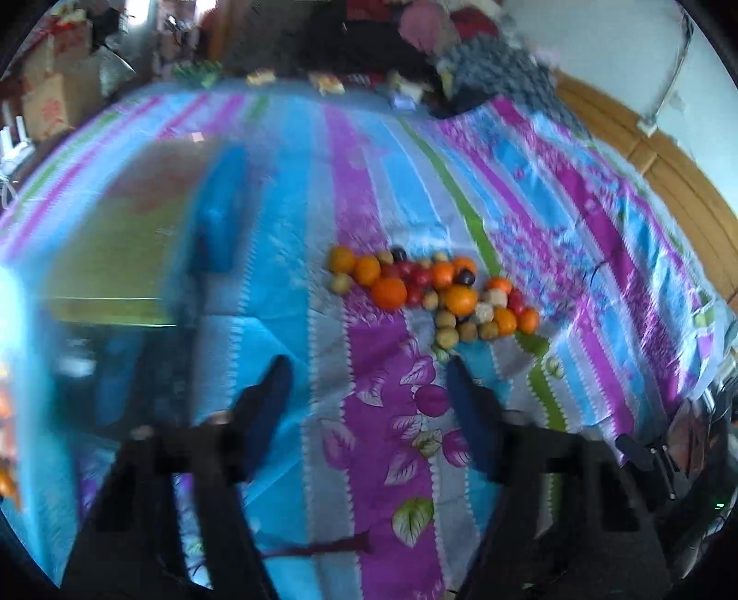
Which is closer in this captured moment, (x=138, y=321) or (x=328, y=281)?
(x=138, y=321)

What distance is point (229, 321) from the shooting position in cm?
25.1

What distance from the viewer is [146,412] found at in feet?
0.411

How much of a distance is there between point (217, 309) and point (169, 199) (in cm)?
12.0

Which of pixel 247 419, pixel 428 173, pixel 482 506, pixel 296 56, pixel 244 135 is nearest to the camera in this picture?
pixel 247 419

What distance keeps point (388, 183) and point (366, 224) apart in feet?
0.478

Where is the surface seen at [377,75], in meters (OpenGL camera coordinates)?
(0.069, 1.164, -1.179)

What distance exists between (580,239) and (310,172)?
2.109 ft

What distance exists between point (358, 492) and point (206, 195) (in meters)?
0.302

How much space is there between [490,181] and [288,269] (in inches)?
24.13

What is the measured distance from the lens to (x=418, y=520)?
18.3 centimetres

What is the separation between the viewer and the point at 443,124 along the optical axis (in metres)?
0.869

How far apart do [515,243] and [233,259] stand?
1.624 ft

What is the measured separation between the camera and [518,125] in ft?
2.252

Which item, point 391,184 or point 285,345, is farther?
point 391,184

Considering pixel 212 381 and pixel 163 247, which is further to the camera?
pixel 212 381

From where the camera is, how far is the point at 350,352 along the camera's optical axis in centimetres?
27.6

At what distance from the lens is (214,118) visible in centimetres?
52.5

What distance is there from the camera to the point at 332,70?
1128 mm

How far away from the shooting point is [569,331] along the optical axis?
361 mm

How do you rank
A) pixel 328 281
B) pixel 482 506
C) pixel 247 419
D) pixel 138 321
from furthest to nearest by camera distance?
pixel 328 281 > pixel 482 506 > pixel 138 321 > pixel 247 419

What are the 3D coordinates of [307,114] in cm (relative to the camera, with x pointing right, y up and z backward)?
(-15.3, 47.8, -63.8)

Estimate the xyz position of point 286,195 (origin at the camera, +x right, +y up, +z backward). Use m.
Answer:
(-0.117, 0.147, -0.397)
